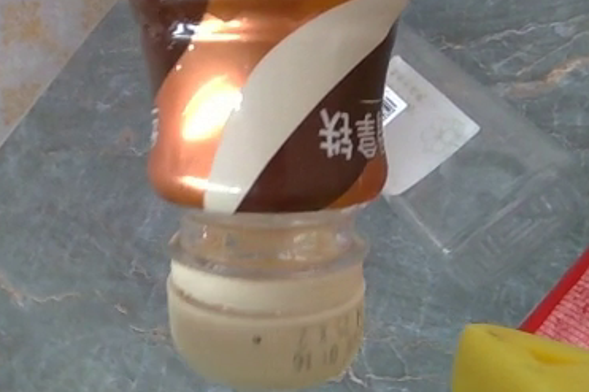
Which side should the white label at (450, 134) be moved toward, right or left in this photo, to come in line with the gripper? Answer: left
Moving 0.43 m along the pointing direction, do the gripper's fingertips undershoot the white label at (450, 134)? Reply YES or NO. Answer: NO
